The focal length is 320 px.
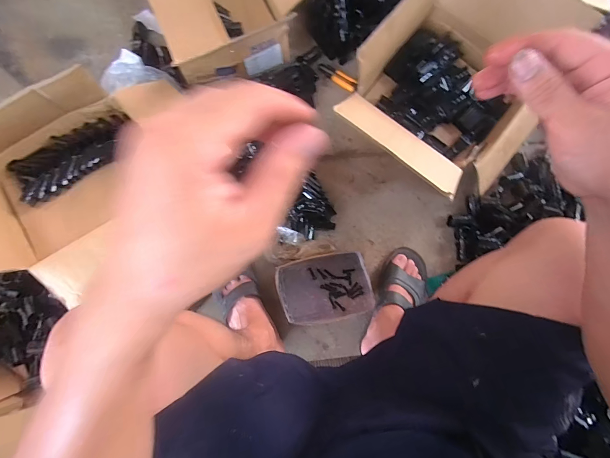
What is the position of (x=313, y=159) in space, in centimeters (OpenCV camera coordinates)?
(0.5, -3.9, 17.8)

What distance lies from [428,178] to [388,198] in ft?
0.643

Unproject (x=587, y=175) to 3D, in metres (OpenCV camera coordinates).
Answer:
(0.200, -0.038, 0.222)

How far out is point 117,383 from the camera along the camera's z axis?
17.7 centimetres

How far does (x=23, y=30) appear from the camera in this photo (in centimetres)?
93.0

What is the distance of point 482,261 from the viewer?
0.452m

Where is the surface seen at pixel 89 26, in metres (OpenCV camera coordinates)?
(-0.648, -0.610, 0.949)

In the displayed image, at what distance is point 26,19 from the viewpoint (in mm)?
939

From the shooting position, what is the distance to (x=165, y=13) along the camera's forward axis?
78.7cm

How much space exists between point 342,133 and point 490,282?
0.571 m

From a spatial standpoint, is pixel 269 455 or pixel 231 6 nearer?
pixel 269 455

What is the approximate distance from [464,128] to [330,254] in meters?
0.469

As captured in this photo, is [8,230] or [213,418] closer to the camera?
[213,418]

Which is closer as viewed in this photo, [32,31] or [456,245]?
[456,245]

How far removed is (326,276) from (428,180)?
0.324m

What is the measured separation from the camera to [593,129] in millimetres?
207

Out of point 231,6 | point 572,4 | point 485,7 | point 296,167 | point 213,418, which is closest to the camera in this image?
point 296,167

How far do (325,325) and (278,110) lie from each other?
25.79 inches

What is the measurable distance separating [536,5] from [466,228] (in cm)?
49.7

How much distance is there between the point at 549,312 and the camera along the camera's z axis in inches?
14.44

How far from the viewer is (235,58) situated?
76.4cm

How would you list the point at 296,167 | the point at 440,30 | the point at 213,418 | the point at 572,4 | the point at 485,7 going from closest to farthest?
the point at 296,167 < the point at 213,418 < the point at 572,4 < the point at 485,7 < the point at 440,30

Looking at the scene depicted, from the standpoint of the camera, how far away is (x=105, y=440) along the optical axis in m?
0.187
